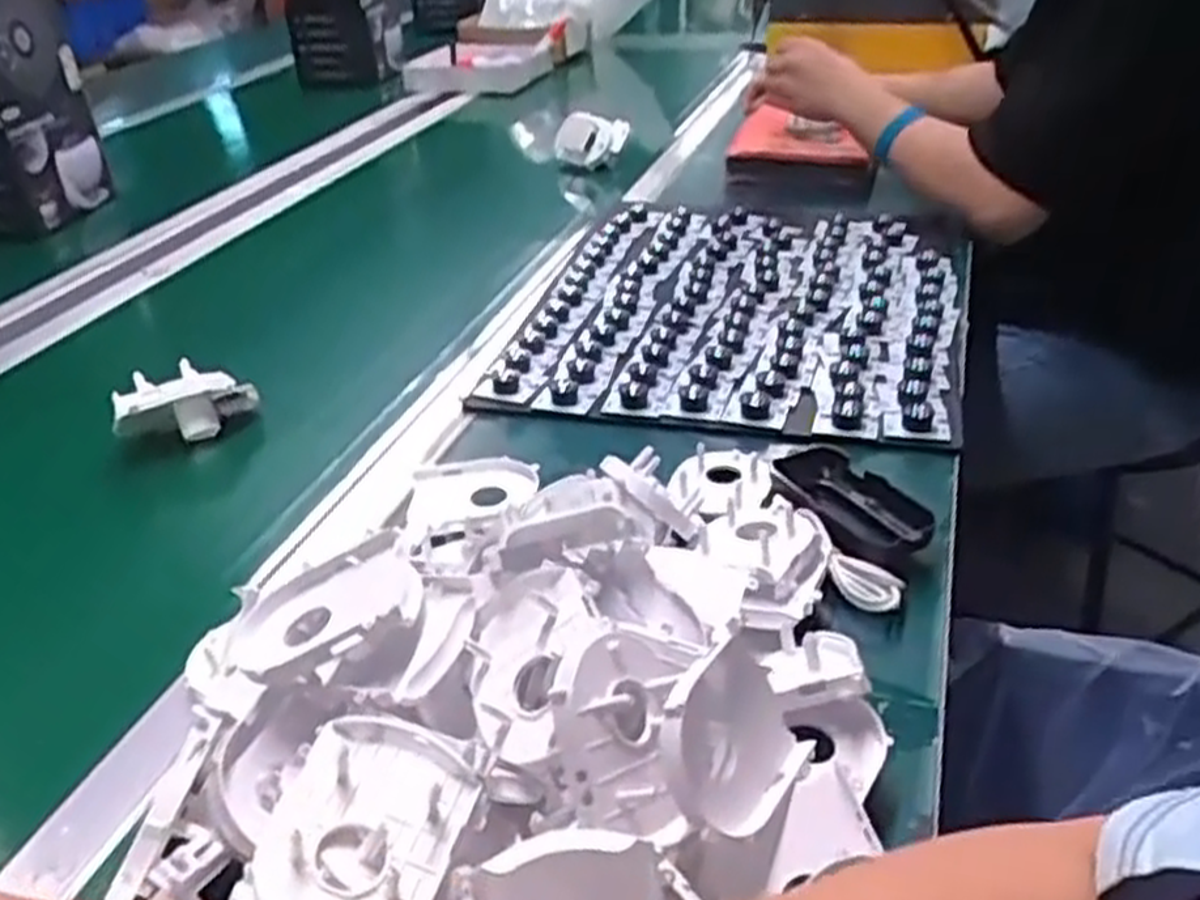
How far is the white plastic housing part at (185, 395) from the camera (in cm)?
77.0
